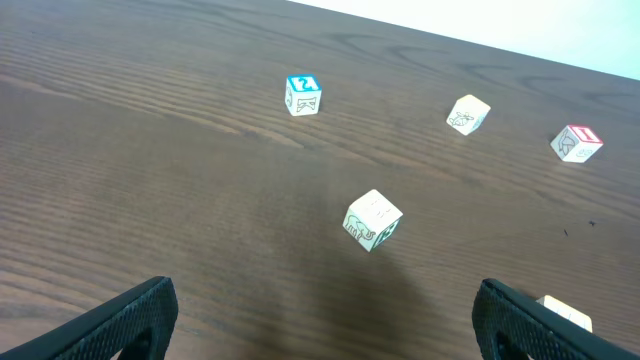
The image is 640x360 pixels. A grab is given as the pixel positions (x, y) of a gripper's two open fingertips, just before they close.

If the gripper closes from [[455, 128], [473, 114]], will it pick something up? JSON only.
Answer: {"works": true}

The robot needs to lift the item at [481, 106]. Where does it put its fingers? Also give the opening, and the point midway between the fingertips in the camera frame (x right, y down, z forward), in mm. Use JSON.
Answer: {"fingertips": [[441, 112], [482, 135]], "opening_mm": 52, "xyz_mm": [159, -65, 370]}

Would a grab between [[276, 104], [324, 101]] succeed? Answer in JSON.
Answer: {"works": true}

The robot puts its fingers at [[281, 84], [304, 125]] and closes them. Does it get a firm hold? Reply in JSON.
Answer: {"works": true}

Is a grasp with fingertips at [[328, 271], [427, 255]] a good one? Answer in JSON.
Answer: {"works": false, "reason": "slips"}

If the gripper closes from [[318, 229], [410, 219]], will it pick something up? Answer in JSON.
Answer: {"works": true}

